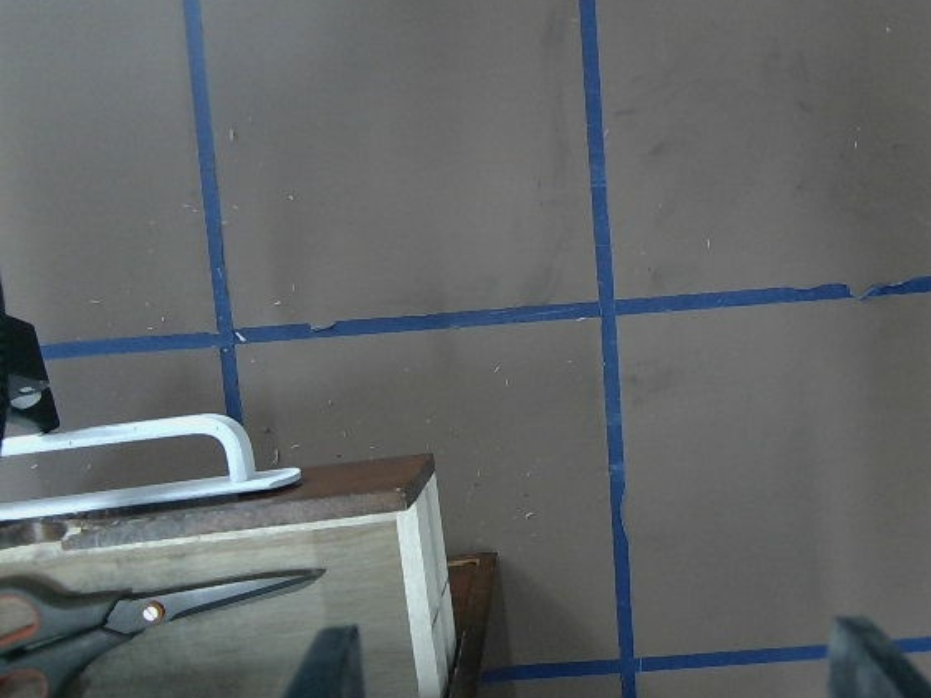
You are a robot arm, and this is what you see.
### Would a 100mm advance of the TCP along its approach vector fall short of the scissors at (63, 629)? (yes/no)
Yes

### How much do the fingers need to go left or right to get in line with the scissors at (63, 629)? A rough figure will do. Tell me briefly.
It comes to 218mm to the left.

